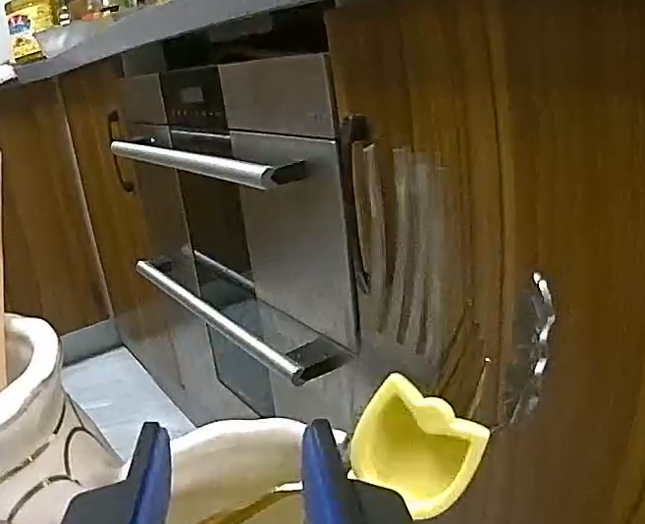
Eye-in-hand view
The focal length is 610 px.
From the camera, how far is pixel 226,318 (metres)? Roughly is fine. 0.75 metres
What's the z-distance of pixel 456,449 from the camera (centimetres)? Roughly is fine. 11 centimetres
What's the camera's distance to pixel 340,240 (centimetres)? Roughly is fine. 56 centimetres
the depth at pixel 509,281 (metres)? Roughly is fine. 0.40 metres
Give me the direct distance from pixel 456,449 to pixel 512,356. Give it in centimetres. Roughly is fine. 33 centimetres
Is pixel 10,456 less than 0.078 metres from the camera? no
